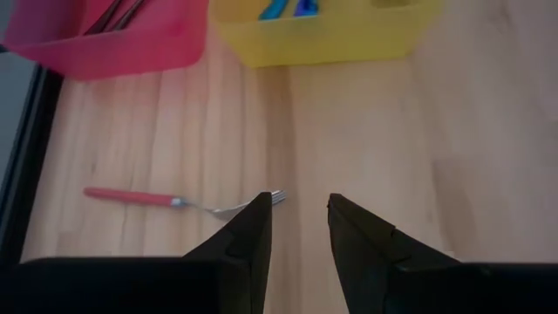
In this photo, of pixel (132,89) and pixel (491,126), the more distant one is pixel (132,89).
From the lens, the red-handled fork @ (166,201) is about 10 inches away.
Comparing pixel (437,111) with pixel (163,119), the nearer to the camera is pixel (437,111).
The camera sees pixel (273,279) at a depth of 9 inches.
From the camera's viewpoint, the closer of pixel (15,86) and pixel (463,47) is pixel (463,47).
